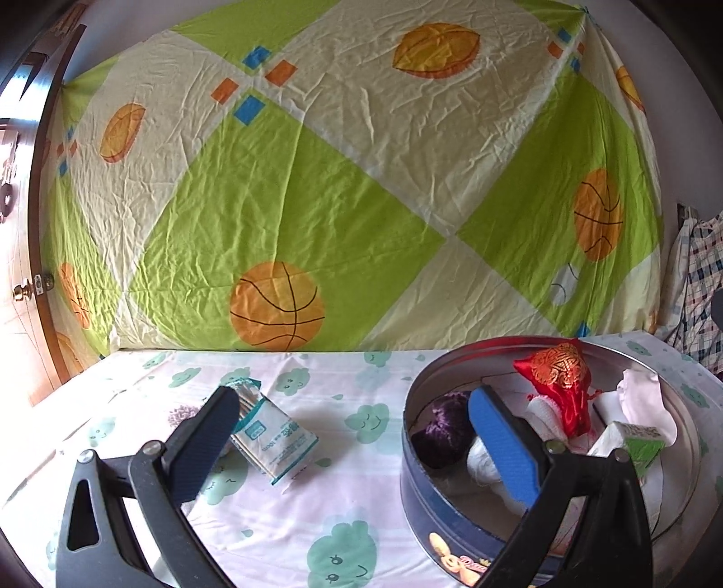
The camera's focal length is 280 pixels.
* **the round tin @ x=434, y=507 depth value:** 11.0 centimeters.
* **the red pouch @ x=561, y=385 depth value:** 19.0 centimeters.
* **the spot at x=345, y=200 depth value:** 32.9 centimeters.
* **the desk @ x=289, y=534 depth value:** 14.3 centimeters.
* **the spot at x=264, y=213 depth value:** 34.0 centimeters.
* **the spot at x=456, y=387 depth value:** 27.3 centimeters.
